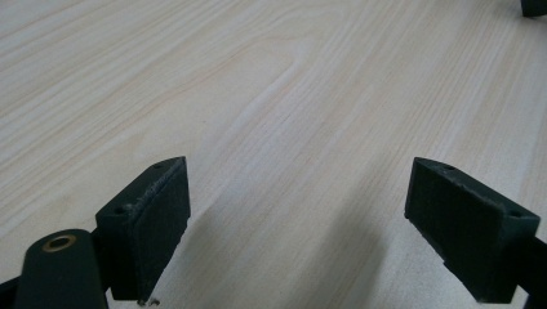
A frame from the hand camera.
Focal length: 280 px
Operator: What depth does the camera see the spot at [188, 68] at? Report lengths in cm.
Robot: roughly 15.2 centimetres
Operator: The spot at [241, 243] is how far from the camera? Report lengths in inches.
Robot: roughly 4.3 inches
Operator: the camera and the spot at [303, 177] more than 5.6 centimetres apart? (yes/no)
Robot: yes
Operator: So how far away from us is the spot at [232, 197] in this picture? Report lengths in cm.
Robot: roughly 11.8 centimetres
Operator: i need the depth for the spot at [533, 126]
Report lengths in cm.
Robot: roughly 14.3 centimetres
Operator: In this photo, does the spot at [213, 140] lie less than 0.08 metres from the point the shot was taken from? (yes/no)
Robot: no
